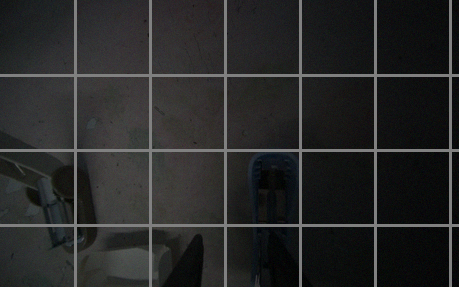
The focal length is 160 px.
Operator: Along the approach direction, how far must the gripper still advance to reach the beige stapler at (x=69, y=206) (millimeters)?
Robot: 38
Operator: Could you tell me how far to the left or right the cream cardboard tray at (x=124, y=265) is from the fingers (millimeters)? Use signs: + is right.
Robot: -88
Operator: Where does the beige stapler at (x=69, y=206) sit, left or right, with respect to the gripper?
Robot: left
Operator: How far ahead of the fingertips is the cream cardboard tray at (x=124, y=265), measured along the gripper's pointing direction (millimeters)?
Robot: 17
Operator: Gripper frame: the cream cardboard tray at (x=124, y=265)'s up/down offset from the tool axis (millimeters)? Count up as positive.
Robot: -51
